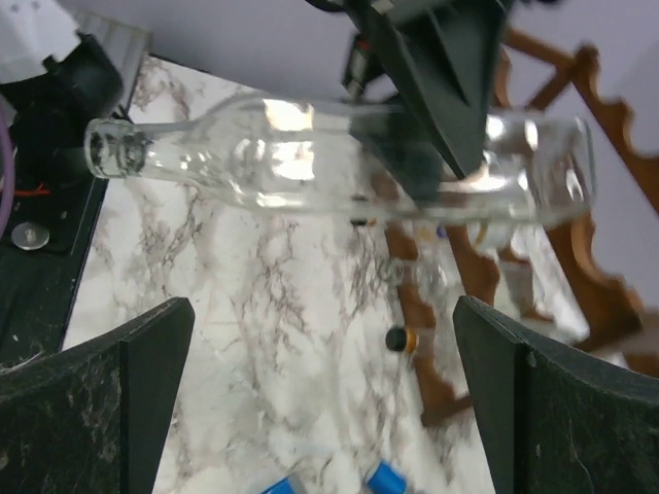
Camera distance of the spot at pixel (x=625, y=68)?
approximately 0.747 metres
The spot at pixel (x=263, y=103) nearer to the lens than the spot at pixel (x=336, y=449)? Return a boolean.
true
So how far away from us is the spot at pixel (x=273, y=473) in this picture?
approximately 0.394 metres
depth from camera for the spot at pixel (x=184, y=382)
approximately 0.409 metres
